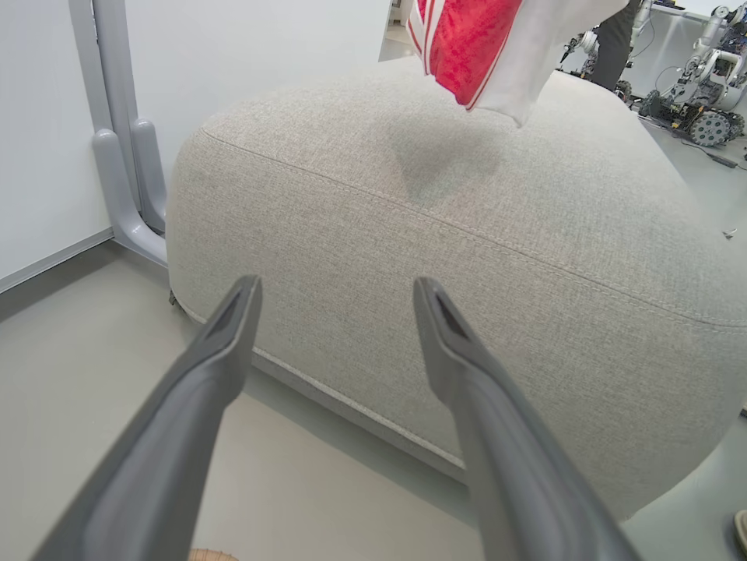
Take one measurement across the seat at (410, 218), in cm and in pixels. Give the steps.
Actual span ≈ 48.7 cm
Edges: (220, 114), (740, 399)
Span in the image = √((740 − 220)² + (399 − 114)²) = 593 px
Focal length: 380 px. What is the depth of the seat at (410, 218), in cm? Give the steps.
Depth = focal length × actual span ÷ span in the image = 380 × 48.7 ÷ 593 = 31.2 cm
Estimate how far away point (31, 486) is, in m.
0.379
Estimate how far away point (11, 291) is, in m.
0.574
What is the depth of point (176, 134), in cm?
66.4
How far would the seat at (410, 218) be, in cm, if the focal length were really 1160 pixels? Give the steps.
Depth = focal length × actual span ÷ span in the image = 1160 × 48.7 ÷ 593 = 95.3 cm
